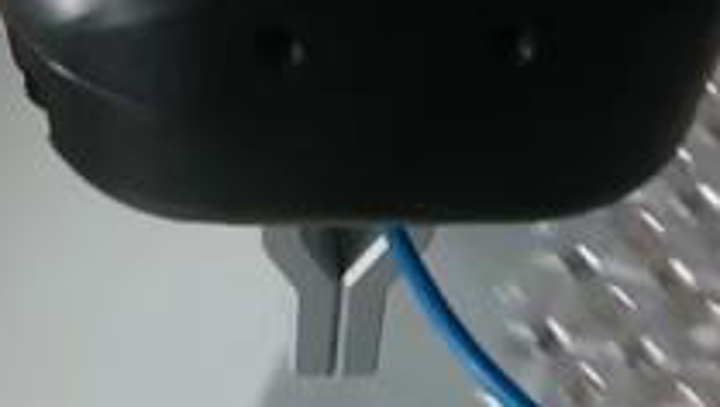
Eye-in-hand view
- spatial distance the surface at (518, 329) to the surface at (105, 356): 1.0 meters.
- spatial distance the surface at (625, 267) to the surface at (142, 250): 1.1 meters.
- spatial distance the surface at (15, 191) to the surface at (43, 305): 0.2 meters.
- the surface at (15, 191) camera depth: 1.4 meters.
